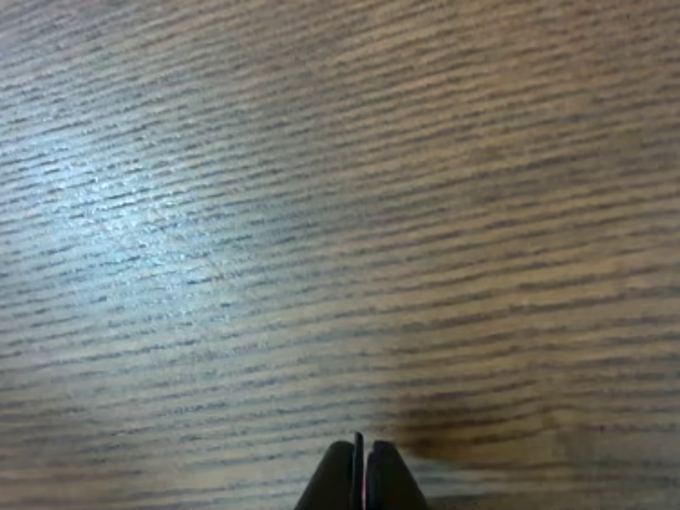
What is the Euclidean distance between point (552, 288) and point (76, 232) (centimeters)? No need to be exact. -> 9 cm.
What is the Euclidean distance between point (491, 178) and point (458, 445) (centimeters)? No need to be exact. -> 5 cm.
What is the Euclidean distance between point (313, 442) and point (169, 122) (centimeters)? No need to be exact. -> 7 cm.
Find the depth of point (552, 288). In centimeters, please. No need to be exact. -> 9 cm.
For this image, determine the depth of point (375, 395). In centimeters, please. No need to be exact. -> 11 cm.
